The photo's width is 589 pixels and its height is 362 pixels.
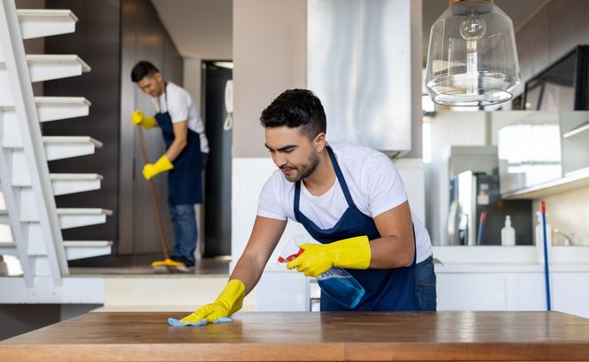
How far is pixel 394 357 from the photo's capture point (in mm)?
1563

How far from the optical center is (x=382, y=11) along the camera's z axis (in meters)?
3.57

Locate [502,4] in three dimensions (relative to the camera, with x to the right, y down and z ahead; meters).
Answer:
(1.15, -0.97, 4.06)

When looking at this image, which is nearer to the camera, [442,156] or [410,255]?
[410,255]

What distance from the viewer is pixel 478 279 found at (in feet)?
11.4

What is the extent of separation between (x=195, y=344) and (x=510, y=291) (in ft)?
7.54

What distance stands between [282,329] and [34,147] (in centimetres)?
219

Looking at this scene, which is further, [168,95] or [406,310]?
[168,95]

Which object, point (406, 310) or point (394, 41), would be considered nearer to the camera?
point (406, 310)

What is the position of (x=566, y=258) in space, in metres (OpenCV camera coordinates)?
(1.44, 0.41, 3.89)

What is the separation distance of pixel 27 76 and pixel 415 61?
6.37 ft

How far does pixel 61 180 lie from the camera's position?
376 centimetres

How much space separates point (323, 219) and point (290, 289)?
3.66ft

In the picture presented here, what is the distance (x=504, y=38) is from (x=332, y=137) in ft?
5.12

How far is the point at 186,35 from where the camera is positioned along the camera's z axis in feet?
24.8

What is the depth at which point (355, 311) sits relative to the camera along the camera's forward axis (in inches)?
85.6

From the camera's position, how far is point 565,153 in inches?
156

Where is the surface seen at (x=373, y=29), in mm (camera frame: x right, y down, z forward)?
(385, -733, 3562)

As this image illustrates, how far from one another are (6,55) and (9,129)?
0.42m

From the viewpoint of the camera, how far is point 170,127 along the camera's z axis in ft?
15.1

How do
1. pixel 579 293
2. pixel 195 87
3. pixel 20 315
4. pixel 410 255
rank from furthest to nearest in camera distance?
pixel 195 87
pixel 20 315
pixel 579 293
pixel 410 255

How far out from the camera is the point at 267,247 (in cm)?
233

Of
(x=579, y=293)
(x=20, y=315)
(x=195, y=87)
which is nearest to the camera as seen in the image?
(x=579, y=293)
